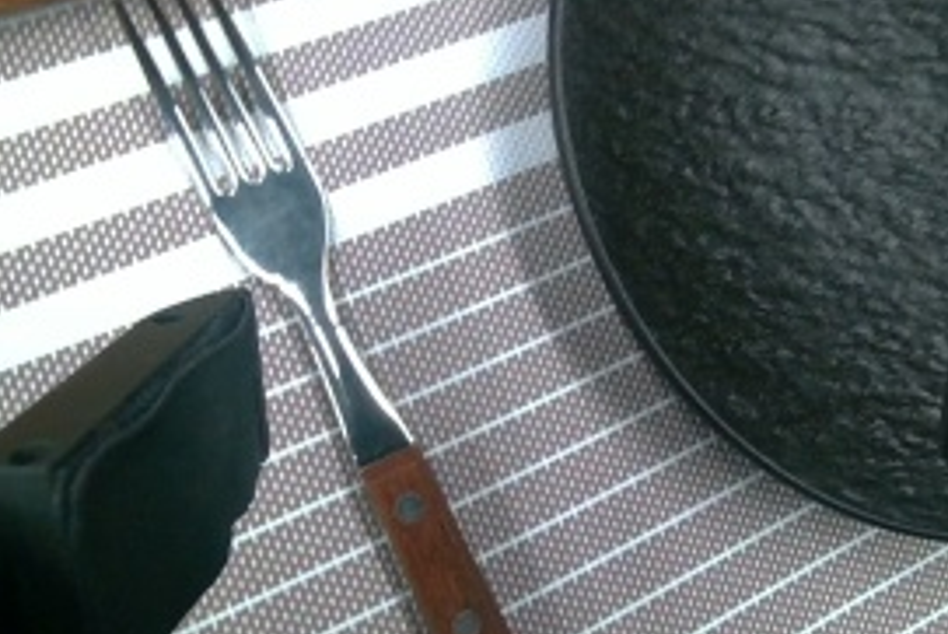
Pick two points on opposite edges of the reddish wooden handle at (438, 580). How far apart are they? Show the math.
Real size ~ 1.3 cm
Endpoints: (413, 592), (473, 564)
Apparent size = sqrt((473 - 413)**2 + (592 - 564)**2) = 66 px
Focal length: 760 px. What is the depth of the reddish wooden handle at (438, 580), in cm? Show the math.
Distance = focal length * real size / apparent size = 760 * 1.3 / 66 = 15.0 cm
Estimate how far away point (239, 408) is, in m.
0.086
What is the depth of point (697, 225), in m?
0.170
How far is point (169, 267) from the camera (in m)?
0.161
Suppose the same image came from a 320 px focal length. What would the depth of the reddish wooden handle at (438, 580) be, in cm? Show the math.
Distance = focal length * real size / apparent size = 320 * 1.3 / 66 = 6.3 cm
